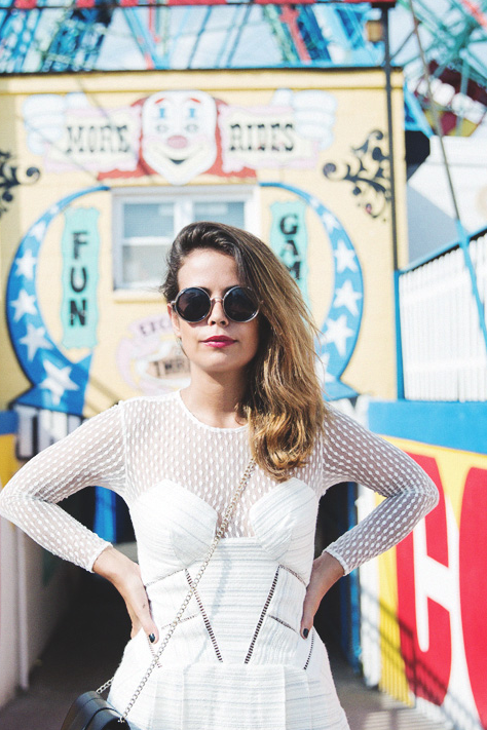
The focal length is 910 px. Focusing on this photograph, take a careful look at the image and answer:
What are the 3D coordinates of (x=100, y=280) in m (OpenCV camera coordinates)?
(-1.35, -0.79, 8.48)

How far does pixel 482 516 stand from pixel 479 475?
0.83 feet

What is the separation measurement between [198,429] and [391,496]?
514mm

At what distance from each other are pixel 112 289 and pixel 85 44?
12.2 meters

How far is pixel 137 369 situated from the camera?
8.47 meters

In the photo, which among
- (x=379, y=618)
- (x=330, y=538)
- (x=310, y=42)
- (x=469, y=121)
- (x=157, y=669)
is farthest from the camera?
(x=469, y=121)

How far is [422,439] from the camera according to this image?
681 centimetres

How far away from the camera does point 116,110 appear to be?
8.51 m

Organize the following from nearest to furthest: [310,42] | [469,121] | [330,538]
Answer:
[330,538]
[310,42]
[469,121]

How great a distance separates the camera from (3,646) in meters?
7.83

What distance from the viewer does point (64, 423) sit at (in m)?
8.39

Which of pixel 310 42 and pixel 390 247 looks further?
pixel 310 42

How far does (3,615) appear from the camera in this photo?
25.9 feet

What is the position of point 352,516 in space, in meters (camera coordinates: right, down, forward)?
(1.10, 1.53, 9.22)

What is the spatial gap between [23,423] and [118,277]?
1.64 meters

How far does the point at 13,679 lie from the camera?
8.18m

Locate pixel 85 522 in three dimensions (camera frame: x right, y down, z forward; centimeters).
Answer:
(-182, 180, 1042)

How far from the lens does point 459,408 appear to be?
5.89 meters

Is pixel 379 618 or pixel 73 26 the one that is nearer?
pixel 379 618

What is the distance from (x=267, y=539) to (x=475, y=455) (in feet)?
13.8

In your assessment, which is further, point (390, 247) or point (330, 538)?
point (330, 538)

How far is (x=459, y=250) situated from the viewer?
633cm

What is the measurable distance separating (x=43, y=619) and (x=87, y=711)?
854 centimetres
